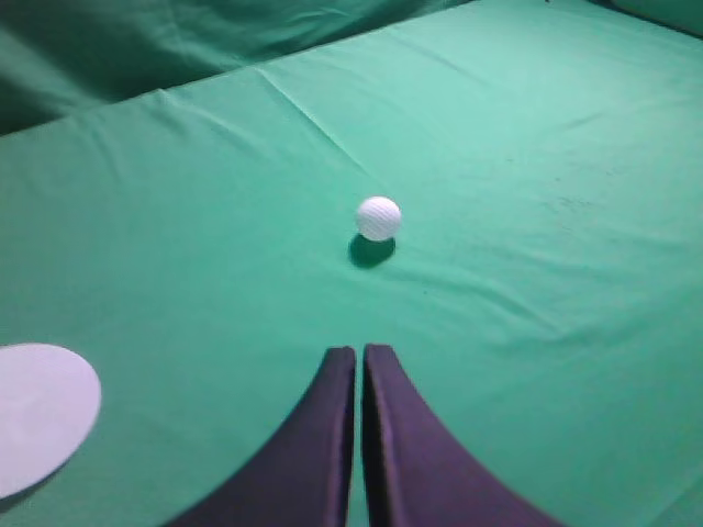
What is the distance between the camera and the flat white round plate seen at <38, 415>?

365mm

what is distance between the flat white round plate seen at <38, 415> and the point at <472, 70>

612mm

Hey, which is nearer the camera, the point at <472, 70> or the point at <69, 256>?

the point at <69, 256>

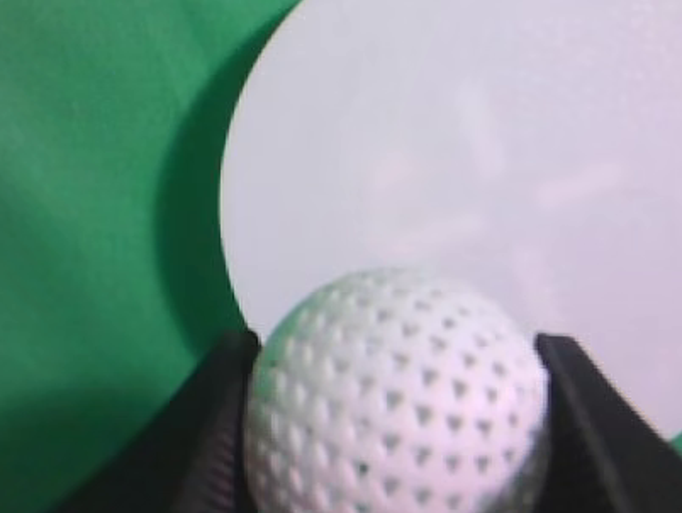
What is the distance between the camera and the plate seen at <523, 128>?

171mm

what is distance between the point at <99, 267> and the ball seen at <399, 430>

128mm

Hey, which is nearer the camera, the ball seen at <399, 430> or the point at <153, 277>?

the ball seen at <399, 430>

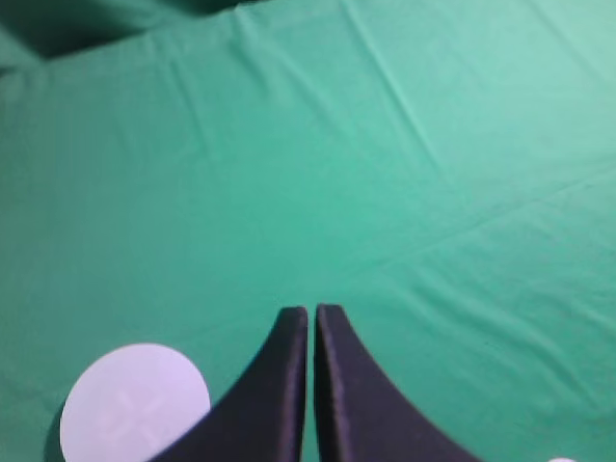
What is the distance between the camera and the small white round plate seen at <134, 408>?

434mm

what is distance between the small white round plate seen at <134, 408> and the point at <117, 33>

427mm

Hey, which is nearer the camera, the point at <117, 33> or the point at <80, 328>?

the point at <80, 328>

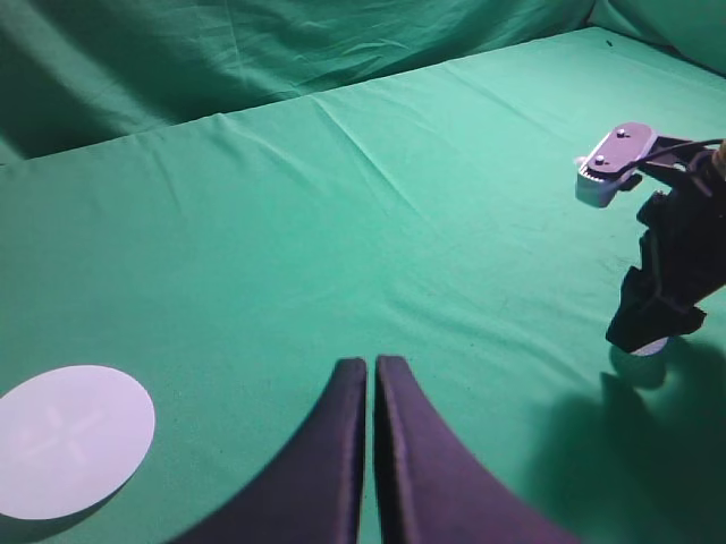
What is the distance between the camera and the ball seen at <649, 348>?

419mm

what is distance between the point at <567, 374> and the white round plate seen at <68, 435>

368mm

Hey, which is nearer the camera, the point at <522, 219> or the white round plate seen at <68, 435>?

the white round plate seen at <68, 435>

